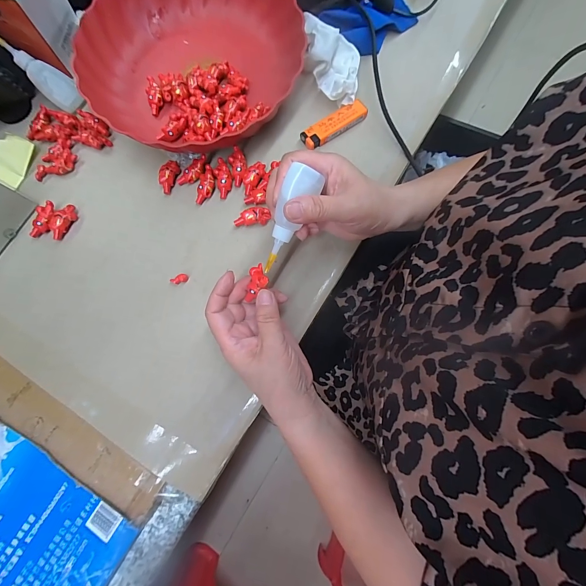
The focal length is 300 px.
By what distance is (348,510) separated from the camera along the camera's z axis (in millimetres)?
255

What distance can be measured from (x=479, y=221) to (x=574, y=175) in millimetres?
52

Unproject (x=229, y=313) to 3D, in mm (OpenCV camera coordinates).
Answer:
(-58, 18, 264)

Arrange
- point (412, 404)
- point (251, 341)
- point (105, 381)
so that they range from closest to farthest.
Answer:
point (412, 404) → point (251, 341) → point (105, 381)

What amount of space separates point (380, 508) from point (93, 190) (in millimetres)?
430

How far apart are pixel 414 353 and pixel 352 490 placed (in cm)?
13.8

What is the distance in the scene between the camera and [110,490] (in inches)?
10.99

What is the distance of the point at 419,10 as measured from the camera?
1.189 feet

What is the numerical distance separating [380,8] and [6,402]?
2.008ft

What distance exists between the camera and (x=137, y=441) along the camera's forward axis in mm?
286

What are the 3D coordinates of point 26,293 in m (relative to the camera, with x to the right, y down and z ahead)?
(-0.291, 0.001, 0.313)

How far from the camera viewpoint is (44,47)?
0.32m

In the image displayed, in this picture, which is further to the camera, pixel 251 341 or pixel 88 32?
pixel 88 32

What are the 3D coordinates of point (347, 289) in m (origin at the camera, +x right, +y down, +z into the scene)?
(0.077, -0.005, 0.427)

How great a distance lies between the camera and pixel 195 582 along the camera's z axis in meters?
0.82

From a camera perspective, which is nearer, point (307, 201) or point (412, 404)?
point (412, 404)

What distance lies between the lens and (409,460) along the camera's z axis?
195 millimetres

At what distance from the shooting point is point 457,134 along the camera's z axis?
1.00 m

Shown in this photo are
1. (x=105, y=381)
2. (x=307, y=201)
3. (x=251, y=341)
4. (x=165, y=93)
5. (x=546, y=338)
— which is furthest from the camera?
(x=165, y=93)

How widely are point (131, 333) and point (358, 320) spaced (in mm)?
246

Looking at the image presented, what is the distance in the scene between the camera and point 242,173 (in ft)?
1.06

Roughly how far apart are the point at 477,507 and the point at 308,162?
24.3 centimetres

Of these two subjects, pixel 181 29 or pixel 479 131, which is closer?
pixel 181 29
